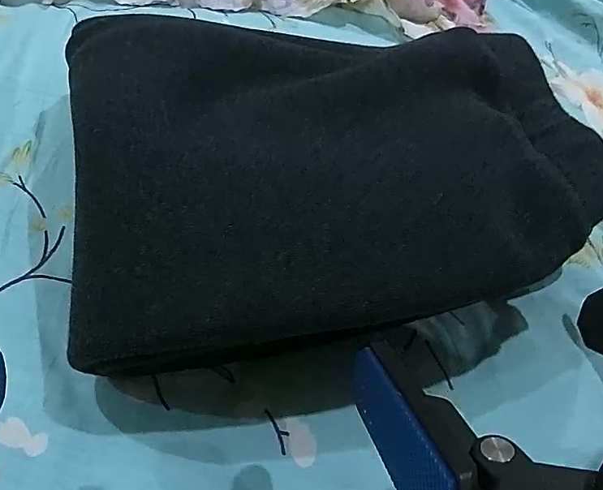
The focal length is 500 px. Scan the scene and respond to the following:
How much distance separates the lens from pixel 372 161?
0.580 feet

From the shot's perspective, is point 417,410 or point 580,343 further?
point 580,343

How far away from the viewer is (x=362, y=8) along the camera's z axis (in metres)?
0.354

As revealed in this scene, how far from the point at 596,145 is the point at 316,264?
146mm

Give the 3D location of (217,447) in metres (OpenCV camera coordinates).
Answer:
(-0.024, 0.067, 0.153)

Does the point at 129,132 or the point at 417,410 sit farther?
the point at 129,132

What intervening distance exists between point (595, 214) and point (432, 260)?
0.282ft

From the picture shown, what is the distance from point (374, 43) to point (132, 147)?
25.0 centimetres

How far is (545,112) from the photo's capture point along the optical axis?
21.7cm

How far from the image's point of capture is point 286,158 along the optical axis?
168 mm

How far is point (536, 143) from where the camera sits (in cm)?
20.9

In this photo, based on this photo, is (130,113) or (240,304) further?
(130,113)

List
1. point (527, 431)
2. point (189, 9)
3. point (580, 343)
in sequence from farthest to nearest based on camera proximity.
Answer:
point (189, 9)
point (580, 343)
point (527, 431)

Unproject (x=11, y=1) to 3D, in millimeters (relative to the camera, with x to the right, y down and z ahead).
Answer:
(-199, -176, 282)

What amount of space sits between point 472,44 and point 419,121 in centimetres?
7.1

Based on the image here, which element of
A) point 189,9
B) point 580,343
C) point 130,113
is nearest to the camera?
point 130,113

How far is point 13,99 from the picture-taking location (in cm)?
22.8

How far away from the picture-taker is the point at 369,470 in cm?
16.1

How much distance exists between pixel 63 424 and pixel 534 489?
0.137 m

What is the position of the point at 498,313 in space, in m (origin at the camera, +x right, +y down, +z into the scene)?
(0.095, 0.033, 0.225)

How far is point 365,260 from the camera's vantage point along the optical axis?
0.157m

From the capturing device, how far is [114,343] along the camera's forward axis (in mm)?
130

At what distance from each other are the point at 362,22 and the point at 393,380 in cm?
31.9
